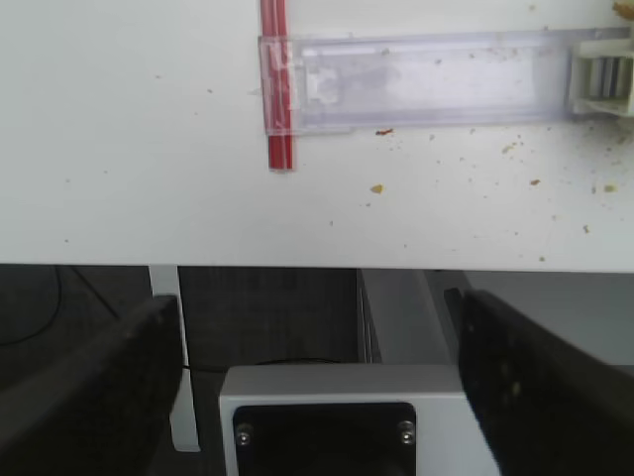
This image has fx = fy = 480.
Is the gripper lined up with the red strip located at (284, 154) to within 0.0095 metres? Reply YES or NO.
NO
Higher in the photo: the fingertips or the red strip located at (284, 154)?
the red strip located at (284, 154)
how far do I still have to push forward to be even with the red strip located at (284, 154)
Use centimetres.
10.4
